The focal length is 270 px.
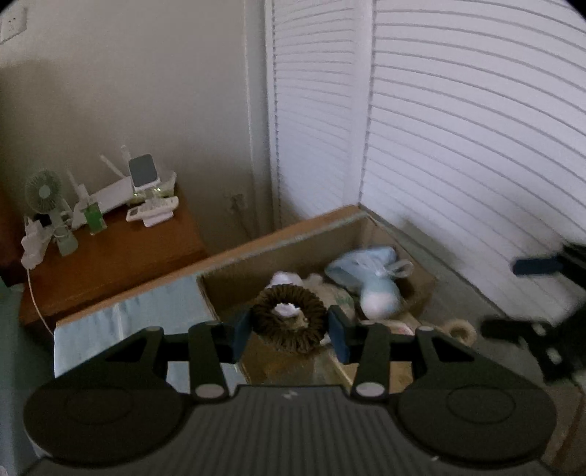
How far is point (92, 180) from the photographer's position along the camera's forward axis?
0.636m

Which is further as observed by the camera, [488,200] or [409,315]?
[488,200]

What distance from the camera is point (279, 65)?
2.150 ft

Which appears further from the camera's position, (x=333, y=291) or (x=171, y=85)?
(x=171, y=85)

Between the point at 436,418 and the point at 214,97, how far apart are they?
868 millimetres

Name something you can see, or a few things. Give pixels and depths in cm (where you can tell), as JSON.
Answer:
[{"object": "dark brown scrunchie", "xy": [289, 322]}, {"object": "open cardboard box", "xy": [278, 256], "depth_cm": 30.9}]

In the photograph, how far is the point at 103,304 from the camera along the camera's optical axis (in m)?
0.320

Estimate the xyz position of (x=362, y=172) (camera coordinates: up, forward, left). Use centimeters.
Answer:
(13.9, 49.1, -13.5)

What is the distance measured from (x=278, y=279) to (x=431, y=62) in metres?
0.357

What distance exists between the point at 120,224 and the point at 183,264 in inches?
9.42

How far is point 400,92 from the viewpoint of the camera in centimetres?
34.7

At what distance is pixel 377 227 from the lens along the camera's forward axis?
1.094 ft

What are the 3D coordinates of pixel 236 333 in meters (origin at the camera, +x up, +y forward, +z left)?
(-0.035, 0.105, 0.022)

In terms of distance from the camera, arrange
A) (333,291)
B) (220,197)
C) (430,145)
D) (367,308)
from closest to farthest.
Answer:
(367,308) → (333,291) → (430,145) → (220,197)

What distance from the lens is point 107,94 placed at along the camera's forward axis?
1.766 feet

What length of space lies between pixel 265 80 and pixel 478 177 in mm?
697

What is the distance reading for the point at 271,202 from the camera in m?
1.013

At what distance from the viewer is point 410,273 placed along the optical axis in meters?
0.295
